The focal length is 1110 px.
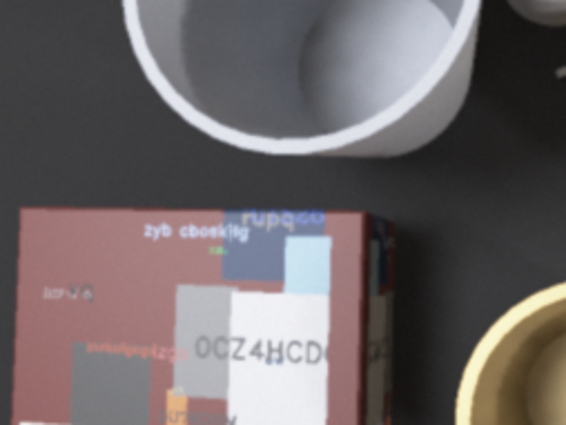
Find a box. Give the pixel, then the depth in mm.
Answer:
(203, 381), 306 mm

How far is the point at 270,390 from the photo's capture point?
0.301 meters

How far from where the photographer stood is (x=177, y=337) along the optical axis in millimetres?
309

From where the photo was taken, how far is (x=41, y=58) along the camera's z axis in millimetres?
385

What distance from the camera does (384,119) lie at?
0.237 m

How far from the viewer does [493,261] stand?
343mm
